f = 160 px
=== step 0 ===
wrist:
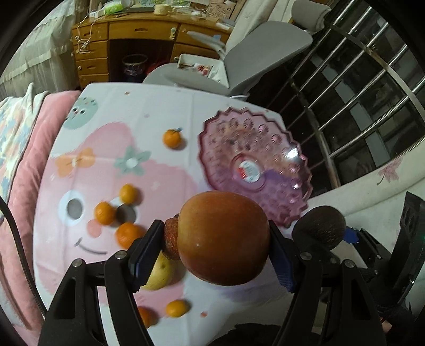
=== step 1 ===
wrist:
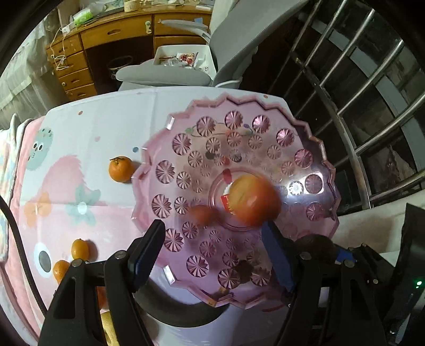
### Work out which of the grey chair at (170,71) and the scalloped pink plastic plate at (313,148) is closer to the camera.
The scalloped pink plastic plate

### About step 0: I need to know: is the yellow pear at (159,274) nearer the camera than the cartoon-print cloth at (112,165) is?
Yes

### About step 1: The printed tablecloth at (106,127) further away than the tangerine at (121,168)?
Yes

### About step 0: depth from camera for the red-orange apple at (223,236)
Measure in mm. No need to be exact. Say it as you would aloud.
Eighty-two millimetres

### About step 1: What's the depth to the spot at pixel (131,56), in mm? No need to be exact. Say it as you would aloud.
Nine hundred eighty-one millimetres

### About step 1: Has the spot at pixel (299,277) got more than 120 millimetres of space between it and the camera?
No

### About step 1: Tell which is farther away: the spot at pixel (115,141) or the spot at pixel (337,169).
The spot at pixel (337,169)

